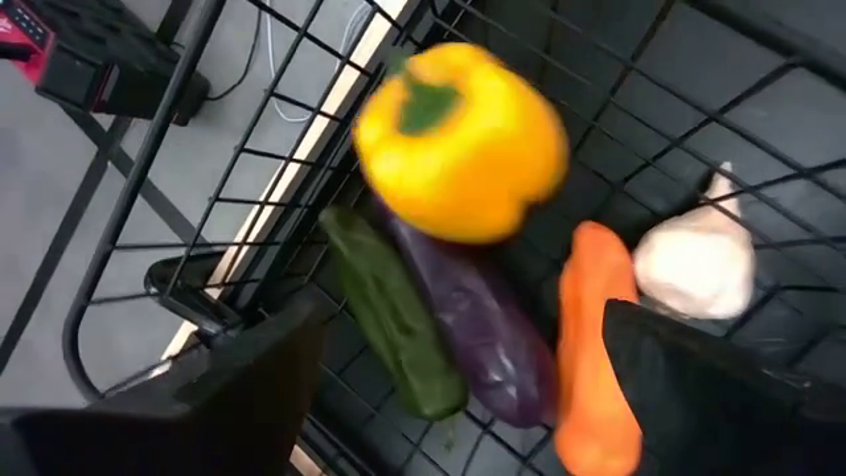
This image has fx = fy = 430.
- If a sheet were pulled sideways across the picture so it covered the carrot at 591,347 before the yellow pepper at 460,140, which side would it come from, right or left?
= right
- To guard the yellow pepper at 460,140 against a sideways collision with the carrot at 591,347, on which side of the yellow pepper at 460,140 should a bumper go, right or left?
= right
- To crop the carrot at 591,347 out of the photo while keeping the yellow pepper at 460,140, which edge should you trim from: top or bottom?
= bottom
